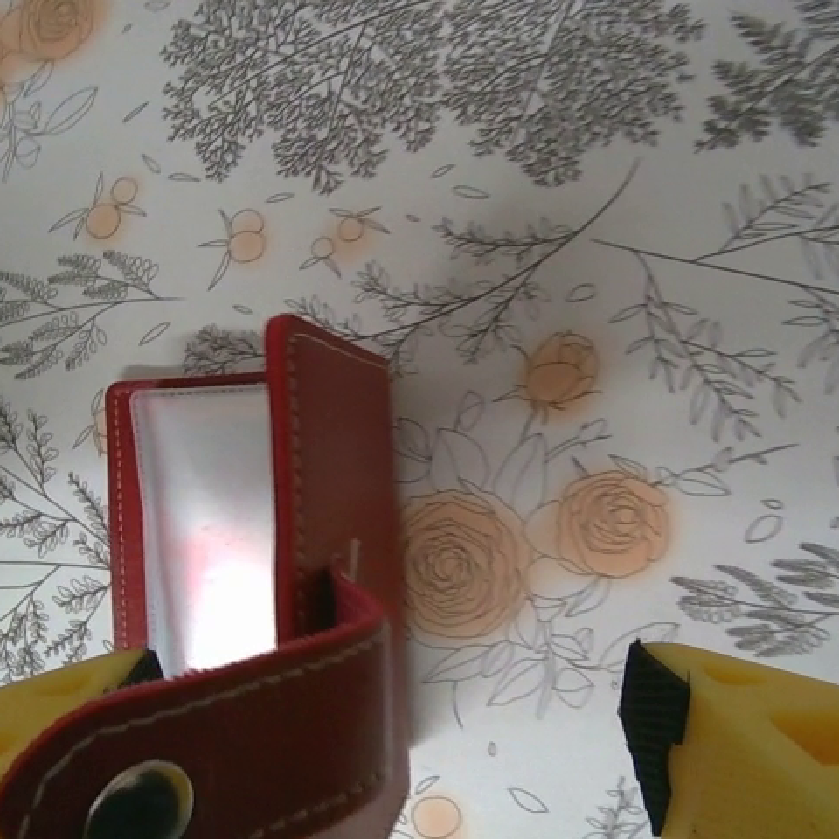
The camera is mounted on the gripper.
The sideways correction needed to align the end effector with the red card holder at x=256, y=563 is 3.2 cm left.
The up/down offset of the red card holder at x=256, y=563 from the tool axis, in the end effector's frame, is 2.9 cm down.
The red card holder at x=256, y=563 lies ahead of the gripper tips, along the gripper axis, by 6.4 cm.
